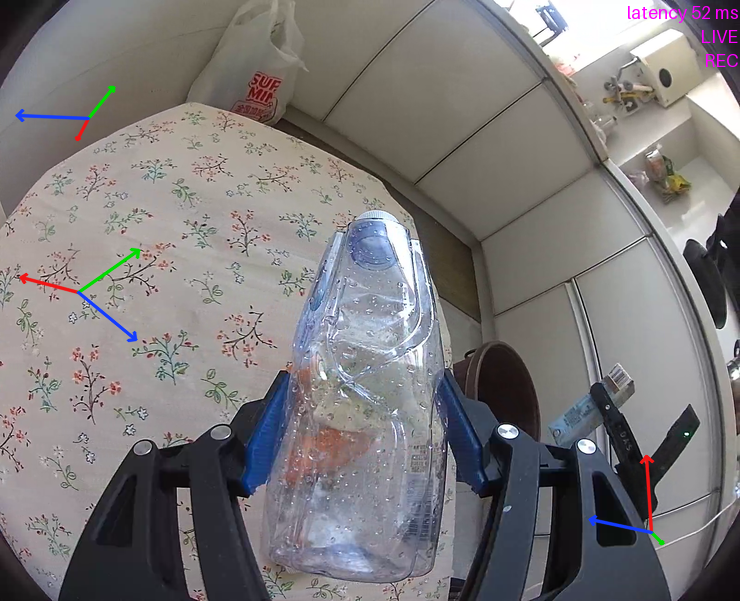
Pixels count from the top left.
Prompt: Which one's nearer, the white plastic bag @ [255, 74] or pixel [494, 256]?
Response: The white plastic bag @ [255, 74]

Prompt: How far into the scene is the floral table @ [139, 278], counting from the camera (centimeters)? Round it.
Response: 19cm

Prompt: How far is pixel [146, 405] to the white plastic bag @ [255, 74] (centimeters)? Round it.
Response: 74cm

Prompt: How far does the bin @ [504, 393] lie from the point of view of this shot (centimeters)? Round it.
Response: 53cm

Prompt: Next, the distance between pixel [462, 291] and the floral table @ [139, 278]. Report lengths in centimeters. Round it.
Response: 102cm

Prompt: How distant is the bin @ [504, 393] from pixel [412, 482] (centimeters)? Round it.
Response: 54cm

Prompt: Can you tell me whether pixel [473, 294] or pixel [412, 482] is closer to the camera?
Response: Pixel [412, 482]

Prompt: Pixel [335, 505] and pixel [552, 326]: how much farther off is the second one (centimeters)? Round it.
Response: 65cm

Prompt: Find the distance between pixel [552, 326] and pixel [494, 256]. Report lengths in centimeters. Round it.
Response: 42cm

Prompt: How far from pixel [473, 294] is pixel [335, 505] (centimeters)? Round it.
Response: 111cm

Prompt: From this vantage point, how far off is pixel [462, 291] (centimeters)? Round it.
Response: 104cm

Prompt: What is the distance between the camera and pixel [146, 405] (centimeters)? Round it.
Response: 16cm

